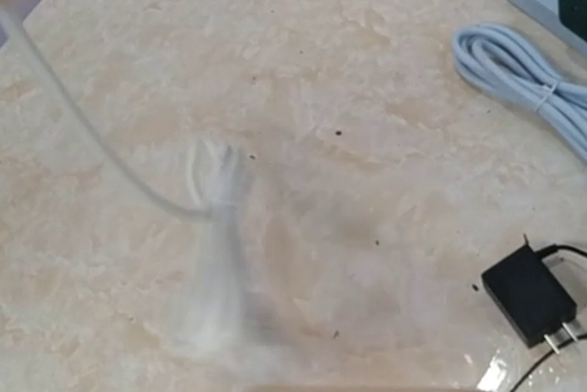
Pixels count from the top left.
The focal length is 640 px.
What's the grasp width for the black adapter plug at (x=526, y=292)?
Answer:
Approx. 3.6cm
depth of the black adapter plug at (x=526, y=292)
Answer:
Approx. 36.0cm
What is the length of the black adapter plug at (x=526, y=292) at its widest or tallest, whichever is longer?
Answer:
Approx. 5.3cm
